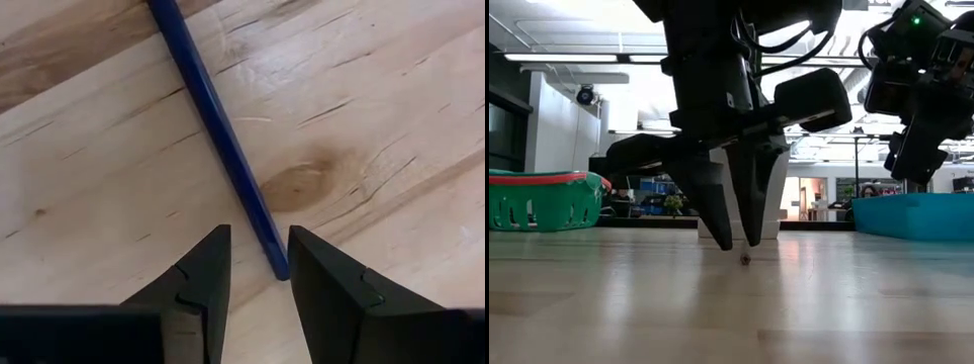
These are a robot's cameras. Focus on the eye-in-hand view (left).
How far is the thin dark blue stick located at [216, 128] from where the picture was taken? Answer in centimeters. The depth is 10.4 cm.
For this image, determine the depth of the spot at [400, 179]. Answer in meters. Estimated at 0.125 m.
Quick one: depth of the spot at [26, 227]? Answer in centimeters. About 10.1 cm.
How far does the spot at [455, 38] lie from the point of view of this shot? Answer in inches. Depth: 4.6 in.
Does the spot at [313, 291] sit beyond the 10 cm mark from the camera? No.
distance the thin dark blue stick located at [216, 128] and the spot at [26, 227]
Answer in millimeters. It's about 68 mm.
